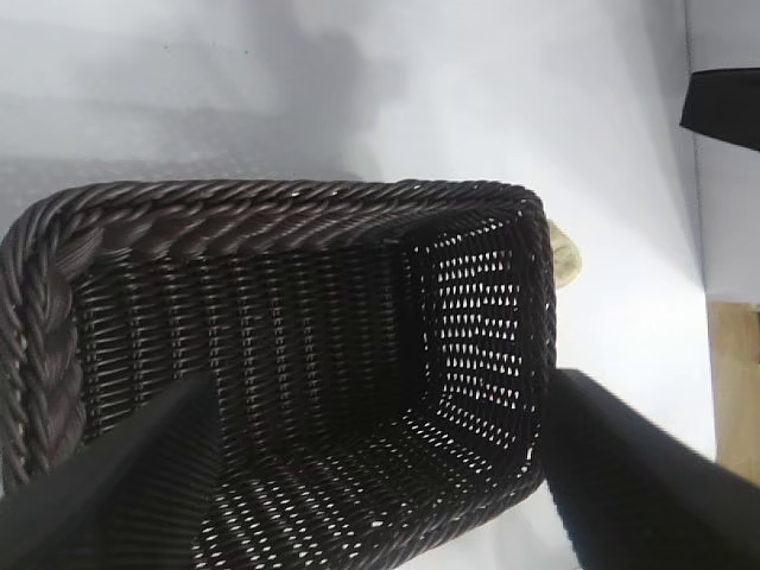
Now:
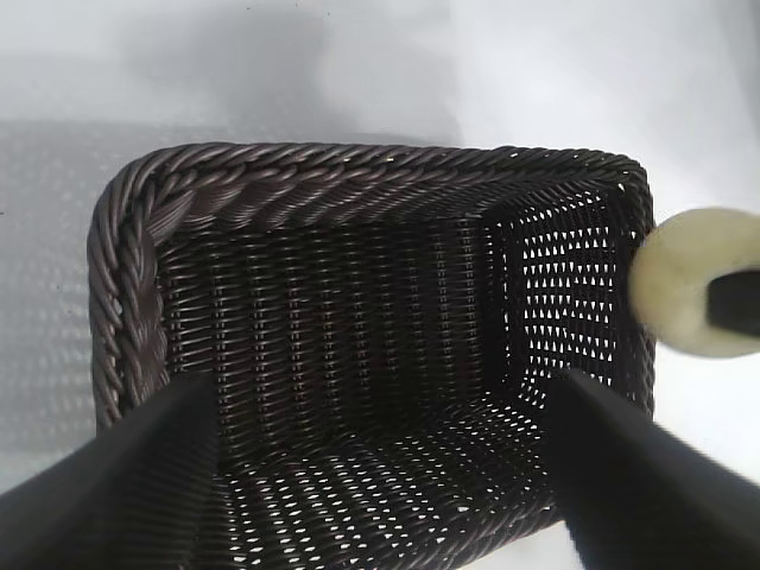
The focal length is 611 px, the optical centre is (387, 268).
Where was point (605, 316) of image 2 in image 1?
[511, 333]
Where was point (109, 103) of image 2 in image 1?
[22, 140]
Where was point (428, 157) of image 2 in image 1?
[333, 191]
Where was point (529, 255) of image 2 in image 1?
[443, 278]
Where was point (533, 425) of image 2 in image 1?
[450, 440]
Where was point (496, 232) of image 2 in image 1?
[414, 256]
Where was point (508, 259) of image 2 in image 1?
[426, 282]
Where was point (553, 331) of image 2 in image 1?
[467, 349]
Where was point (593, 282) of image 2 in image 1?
[499, 302]
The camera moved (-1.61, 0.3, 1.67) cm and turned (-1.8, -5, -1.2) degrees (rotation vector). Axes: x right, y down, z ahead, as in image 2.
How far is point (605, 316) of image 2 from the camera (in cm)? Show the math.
In image 1: (511, 333)
Lens distortion: small
With the camera's turn undone = (511, 333) rotated by (1.8, 5, 1.2) degrees = (566, 318)
Disparity in x = 566 - 605 = -39 px
Pixels from centre = 566 - 387 = 179 px
Depth = (focal length * move right - pixels from centre * move ahead) / disparity = (611 * (-1.61) - 179 * 1.67) / (-39) = (-983.71 - 298.93) / (-39) = -1282.64 / (-39) = 32.9 cm
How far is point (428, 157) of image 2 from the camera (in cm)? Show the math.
In image 1: (333, 191)
Lens distortion: small
With the camera's turn undone = (333, 191) rotated by (1.8, 5, 1.2) degrees = (388, 171)
Disparity in x = 388 - 428 = -40 px
Pixels from centre = 388 - 387 = 1 px
Depth = (focal length * move right - pixels from centre * move ahead) / disparity = (611 * (-1.61) - 1 * 1.67) / (-40) = (-983.71 - 1.67) / (-40) = -985.38 / (-40) = 24.6 cm
